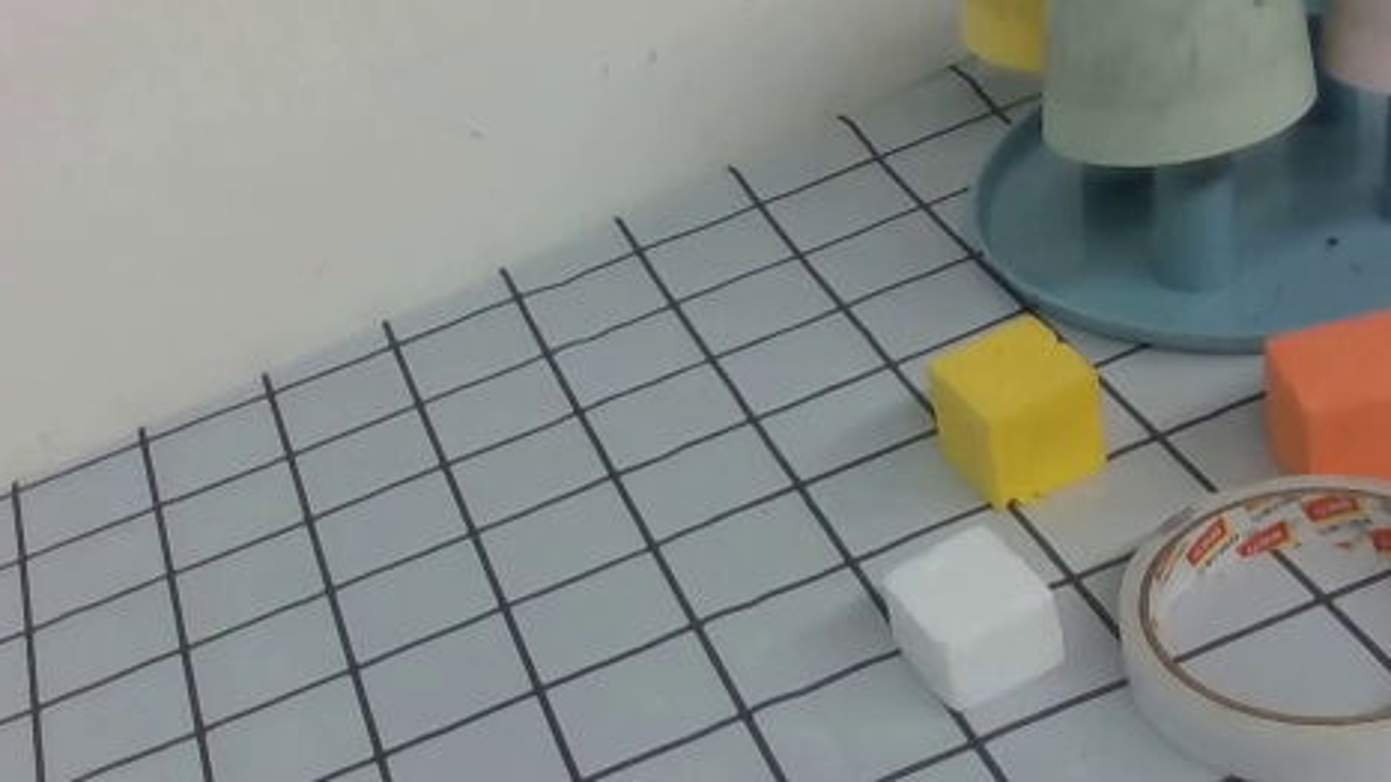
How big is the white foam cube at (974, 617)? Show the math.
True size ≈ 4.1 cm
Edges: (938, 545), (1010, 689)
Size in the image = √((1010 − 938)² + (689 − 545)²) = 161 px
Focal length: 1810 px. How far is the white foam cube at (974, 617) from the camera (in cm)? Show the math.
Depth = focal length × true size / size in the image = 1810 × 4.1 / 161 = 46.1 cm
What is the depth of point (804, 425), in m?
0.57
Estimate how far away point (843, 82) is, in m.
0.69
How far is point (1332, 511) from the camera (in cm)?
46.7
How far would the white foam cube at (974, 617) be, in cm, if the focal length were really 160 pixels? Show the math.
Depth = focal length × true size / size in the image = 160 × 4.1 / 161 = 4.1 cm
